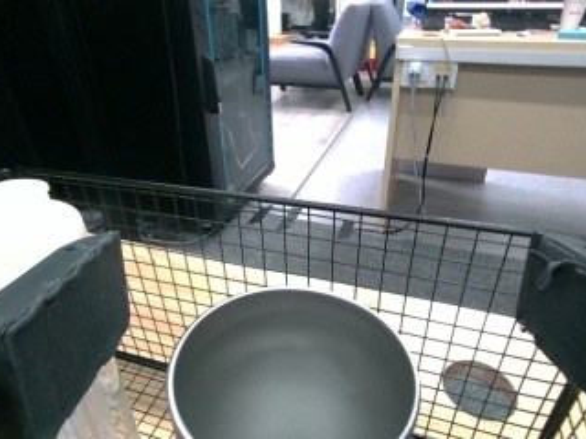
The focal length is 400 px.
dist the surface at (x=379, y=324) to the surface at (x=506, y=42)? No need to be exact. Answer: approximately 1.4 meters
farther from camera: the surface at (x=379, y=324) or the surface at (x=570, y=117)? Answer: the surface at (x=570, y=117)
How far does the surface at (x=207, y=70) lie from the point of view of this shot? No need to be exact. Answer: approximately 1.3 meters
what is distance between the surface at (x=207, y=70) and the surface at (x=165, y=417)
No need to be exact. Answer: approximately 1.2 meters
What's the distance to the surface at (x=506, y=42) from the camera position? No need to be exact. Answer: approximately 1.2 meters
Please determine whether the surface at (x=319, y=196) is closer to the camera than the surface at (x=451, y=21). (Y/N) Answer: N
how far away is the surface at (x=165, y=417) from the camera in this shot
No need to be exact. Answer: approximately 0.3 meters
